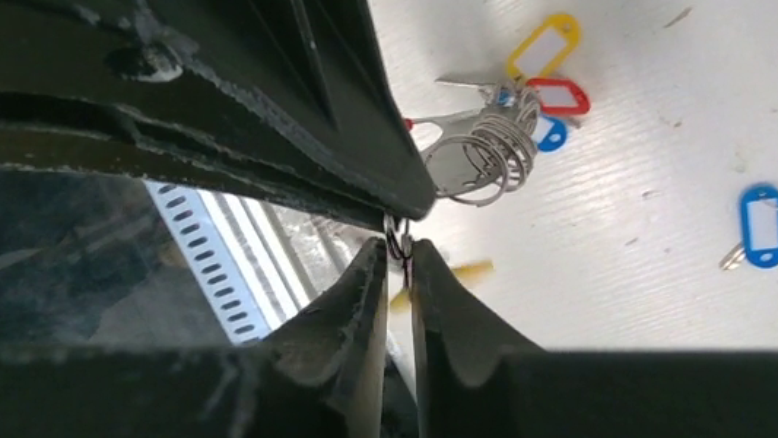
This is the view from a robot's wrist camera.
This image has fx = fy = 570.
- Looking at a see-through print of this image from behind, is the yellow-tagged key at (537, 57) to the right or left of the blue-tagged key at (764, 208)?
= right
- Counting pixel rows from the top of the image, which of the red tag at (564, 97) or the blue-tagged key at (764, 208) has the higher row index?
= the blue-tagged key
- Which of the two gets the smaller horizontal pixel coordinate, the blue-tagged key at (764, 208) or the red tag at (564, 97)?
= the red tag
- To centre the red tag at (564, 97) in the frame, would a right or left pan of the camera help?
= right
